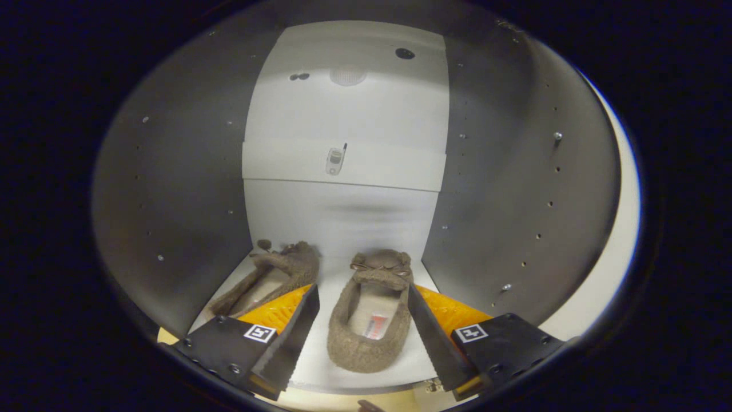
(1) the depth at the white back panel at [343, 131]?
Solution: 26.1 centimeters
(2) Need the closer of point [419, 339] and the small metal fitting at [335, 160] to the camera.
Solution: point [419, 339]
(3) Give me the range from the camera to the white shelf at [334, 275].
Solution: 29.1 centimeters
